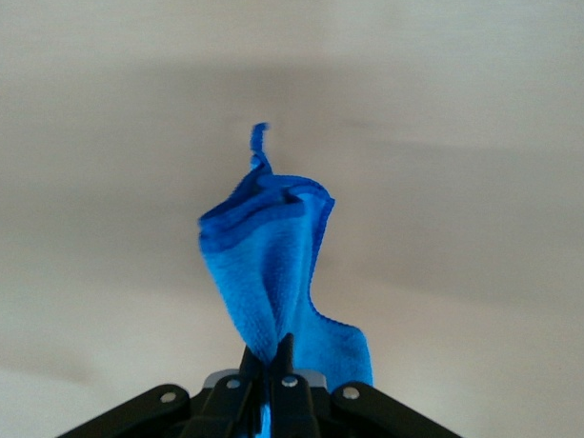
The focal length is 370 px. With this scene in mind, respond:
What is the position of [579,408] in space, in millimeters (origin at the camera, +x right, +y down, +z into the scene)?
(314, 207, 397)

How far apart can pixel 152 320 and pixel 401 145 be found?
36.2 centimetres

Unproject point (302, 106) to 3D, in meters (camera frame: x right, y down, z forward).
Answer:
(0.009, -0.098, 0.321)

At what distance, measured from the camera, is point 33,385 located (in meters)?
0.565

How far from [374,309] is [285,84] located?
0.247 meters

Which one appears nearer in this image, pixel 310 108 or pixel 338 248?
pixel 310 108

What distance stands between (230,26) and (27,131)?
253 millimetres

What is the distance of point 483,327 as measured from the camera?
378mm

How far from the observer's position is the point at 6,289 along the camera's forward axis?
1.625 feet

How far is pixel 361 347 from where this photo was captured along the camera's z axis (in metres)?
0.246

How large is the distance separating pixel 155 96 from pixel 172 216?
124 millimetres

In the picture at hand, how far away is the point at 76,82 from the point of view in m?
0.353

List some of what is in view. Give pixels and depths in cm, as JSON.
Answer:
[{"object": "towel", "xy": [270, 265], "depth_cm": 21.3}]

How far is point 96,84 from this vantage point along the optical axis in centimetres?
35.0

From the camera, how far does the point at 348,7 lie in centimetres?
28.3

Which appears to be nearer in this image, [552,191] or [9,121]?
[552,191]

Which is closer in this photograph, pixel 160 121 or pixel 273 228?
pixel 273 228

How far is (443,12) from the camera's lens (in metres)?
0.274
